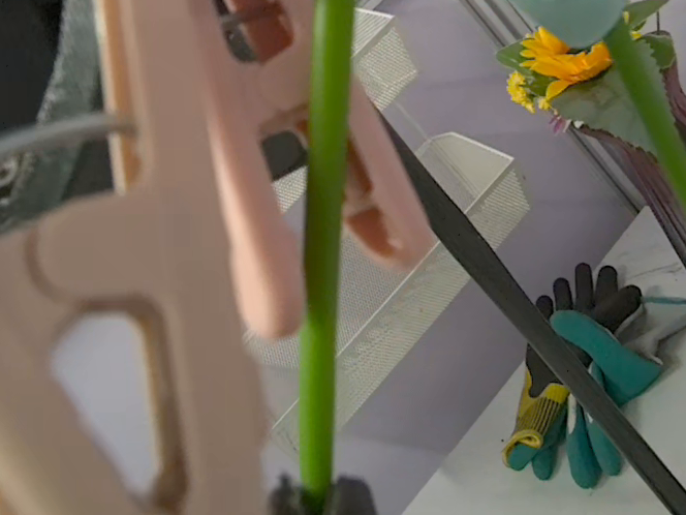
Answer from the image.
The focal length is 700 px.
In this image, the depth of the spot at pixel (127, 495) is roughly 6.5 centimetres.
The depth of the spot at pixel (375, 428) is 80.7 centimetres.
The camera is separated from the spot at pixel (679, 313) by 64.3 centimetres.
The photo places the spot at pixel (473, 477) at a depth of 71.5 centimetres.
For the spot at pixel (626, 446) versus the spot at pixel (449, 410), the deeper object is the spot at pixel (449, 410).
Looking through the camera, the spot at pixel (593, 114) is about 43.8 centimetres away.
